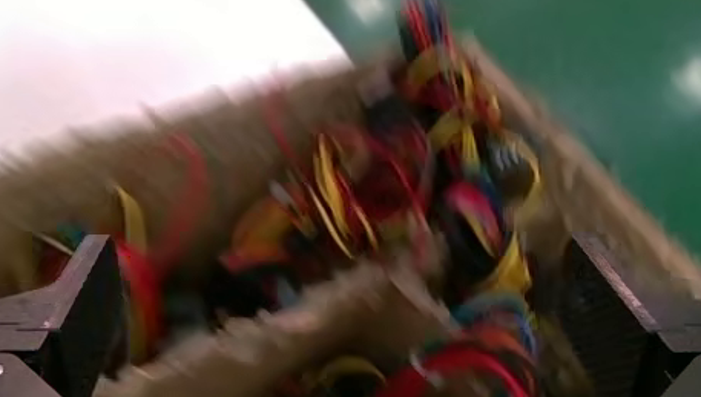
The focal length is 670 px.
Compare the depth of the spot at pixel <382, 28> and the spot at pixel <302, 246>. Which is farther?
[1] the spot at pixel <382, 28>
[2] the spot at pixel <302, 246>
1
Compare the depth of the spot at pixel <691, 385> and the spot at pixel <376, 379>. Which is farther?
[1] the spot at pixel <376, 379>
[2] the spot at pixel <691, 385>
1
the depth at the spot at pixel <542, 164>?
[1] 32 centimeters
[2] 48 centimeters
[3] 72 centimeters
1
